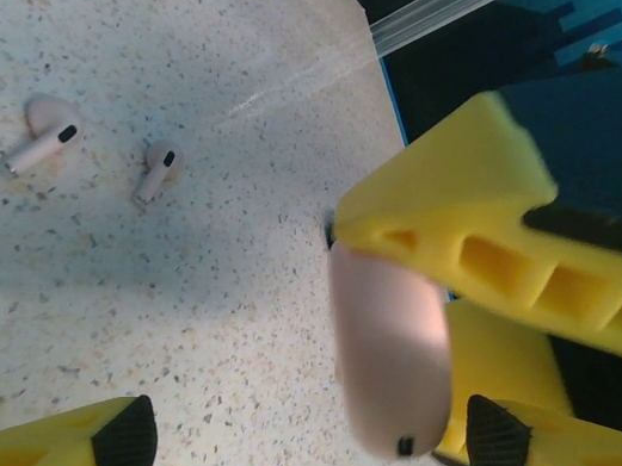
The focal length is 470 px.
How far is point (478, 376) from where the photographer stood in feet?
0.392

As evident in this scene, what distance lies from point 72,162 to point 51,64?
0.037m

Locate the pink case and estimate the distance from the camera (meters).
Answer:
[389, 349], 0.078 meters

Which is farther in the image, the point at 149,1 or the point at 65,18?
the point at 149,1

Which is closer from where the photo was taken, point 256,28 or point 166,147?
point 166,147

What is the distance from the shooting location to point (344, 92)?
0.477 meters

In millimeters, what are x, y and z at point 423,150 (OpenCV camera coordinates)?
(21, -15, 87)

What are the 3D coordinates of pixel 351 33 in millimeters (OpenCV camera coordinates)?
(50, -247, 585)

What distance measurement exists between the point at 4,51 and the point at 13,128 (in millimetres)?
27

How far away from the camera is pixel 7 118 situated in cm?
14.2

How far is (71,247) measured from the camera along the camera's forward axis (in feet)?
0.480

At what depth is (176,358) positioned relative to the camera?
0.555 feet

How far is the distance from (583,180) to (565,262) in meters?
0.012

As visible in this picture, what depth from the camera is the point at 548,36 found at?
647 millimetres

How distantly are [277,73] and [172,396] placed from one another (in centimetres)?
25.0

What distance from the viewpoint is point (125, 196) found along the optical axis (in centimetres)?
17.4

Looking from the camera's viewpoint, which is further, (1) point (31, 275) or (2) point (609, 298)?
(1) point (31, 275)

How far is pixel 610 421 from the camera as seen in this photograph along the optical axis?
11.1cm
